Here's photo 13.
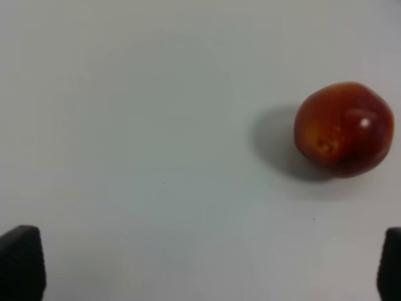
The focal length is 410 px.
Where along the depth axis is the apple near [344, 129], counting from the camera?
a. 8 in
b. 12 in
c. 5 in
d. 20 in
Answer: b
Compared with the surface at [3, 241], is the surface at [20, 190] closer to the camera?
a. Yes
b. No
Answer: b
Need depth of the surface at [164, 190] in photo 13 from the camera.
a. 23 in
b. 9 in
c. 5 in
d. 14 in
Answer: d
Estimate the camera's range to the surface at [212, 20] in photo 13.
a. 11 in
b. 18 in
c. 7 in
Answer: b
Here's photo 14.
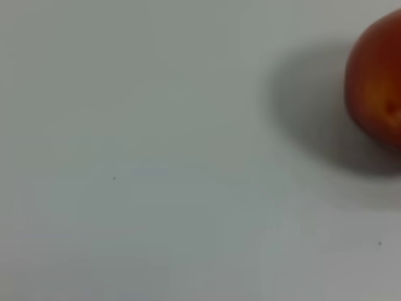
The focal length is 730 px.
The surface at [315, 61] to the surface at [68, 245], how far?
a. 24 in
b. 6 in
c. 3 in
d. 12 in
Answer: b
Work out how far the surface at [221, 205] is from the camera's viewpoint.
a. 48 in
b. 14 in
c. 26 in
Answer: b
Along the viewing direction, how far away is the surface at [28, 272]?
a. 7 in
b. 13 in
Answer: b
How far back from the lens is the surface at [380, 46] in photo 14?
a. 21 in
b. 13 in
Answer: b
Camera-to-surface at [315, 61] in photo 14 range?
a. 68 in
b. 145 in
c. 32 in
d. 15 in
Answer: d
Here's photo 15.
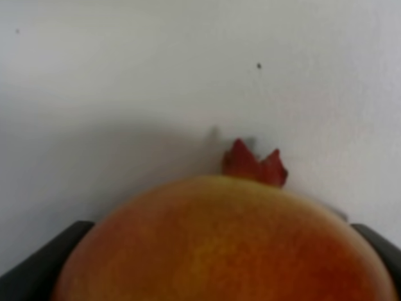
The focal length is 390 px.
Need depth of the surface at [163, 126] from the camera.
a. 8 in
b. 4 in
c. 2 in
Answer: b
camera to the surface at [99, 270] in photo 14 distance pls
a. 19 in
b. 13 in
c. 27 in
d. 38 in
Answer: b
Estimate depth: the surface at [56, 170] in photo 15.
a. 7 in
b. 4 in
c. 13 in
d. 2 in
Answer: b
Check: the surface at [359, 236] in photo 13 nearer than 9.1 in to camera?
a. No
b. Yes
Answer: a
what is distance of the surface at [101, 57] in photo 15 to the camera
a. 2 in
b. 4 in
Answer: b
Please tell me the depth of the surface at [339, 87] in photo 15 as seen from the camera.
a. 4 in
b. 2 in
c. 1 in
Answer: a
